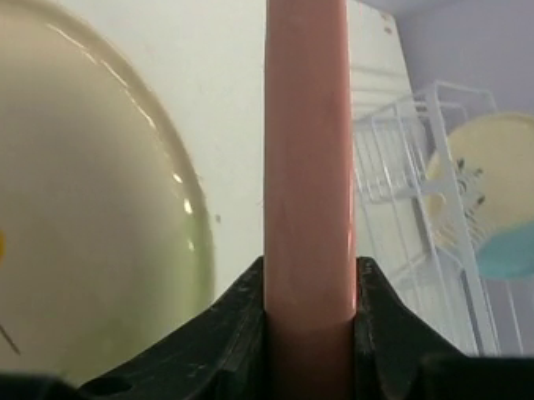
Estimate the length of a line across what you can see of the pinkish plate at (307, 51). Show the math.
Real size ≈ 1.5 cm
Edge pixels: (265, 218), (353, 218)
Size in pixels = 353 - 265 = 88 px
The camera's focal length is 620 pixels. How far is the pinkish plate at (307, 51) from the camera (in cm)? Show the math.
Depth = focal length × real size / size in pixels = 620 × 1.5 / 88 = 10.6 cm
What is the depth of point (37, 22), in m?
0.293
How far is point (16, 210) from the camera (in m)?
0.251
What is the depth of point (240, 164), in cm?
43.5
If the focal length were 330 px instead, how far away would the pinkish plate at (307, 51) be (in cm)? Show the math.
Depth = focal length × real size / size in pixels = 330 × 1.5 / 88 = 5.6 cm
